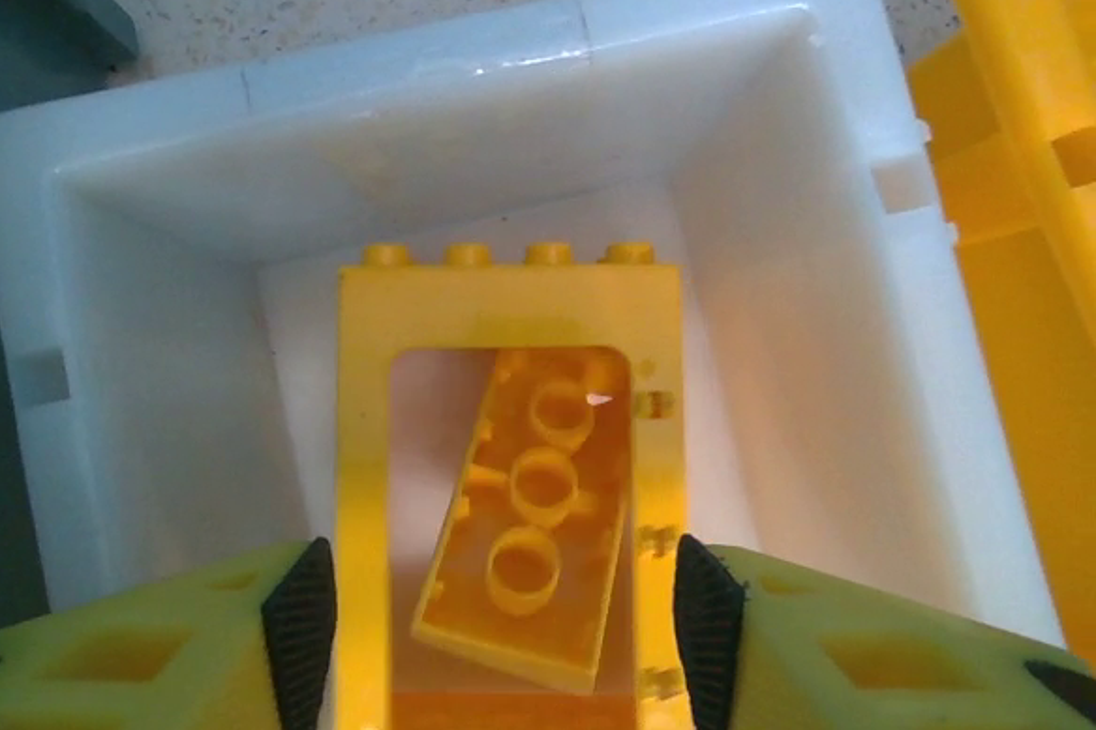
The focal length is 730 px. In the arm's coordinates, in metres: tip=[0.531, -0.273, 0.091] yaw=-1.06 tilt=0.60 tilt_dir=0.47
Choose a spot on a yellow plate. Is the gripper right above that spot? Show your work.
Yellow plate: pixel (524, 548)
Going straight down, the gripper lands at: (499, 528)
Error right in the picture ~ 0.005 m
Error up in the picture ~ -0.004 m
Picture right, in the arm's axes = (cos(yaw), sin(yaw)) = (cos(-1.06), sin(-1.06)) = (0.489, -0.872)
Picture up, in the arm's axes = (-sin(yaw), cos(yaw)) = (0.872, 0.489)
Move = error right * picture right + error up * picture up = 0.005 * (0.489, -0.872) + (-0.004) * (0.872, 0.489) = (-0.001, -0.006) m
New position = tip + move = (0.531, -0.273) + (-0.001, -0.006) = (0.530, -0.279) m
Length of the move = sqrt((-0.001)**2 + (-0.006)**2) = 0.006 m
Lined up (within 0.02 m)? 0.006 < 0.02, so yes
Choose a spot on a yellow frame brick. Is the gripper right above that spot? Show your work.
Yellow frame brick: pixel (365, 483)
Going straight down, the gripper lands at: (499, 528)
Error right in the picture ~ -0.024 m
Error up in the picture ~ 0.008 m
Picture right, in the arm's axes = (cos(yaw), sin(yaw)) = (cos(-1.06), sin(-1.06)) = (0.489, -0.872)
Picture up, in the arm's axes = (-sin(yaw), cos(yaw)) = (0.872, 0.489)
Move = error right * picture right + error up * picture up = -0.024 * (0.489, -0.872) + 0.008 * (0.872, 0.489) = (-0.005, 0.025) m
New position = tip + move = (0.531, -0.273) + (-0.005, 0.025) = (0.526, -0.248) m
Length of the move = sqrt((-0.005)**2 + 0.025**2) = 0.025 m
Lined up (within 0.02 m)? 0.025 >= 0.02, so no
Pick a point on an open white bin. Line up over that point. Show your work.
Open white bin: pixel (402, 107)
Going straight down, the gripper lands at: (499, 528)
Error right in the picture ~ -0.014 m
Error up in the picture ~ 0.062 m
Picture right, in the arm's axes = (cos(yaw), sin(yaw)) = (cos(-1.06), sin(-1.06)) = (0.489, -0.872)
Picture up, in the arm's axes = (-sin(yaw), cos(yaw)) = (0.872, 0.489)
Move = error right * picture right + error up * picture up = -0.014 * (0.489, -0.872) + 0.062 * (0.872, 0.489) = (0.047, 0.043) m
New position = tip + move = (0.531, -0.273) + (0.047, 0.043) = (0.578, -0.230) m
Length of the move = sqrt(0.047**2 + 0.043**2) = 0.064 m
Lined up to begin with (within 0.02 m)? 0.064 >= 0.02, so no
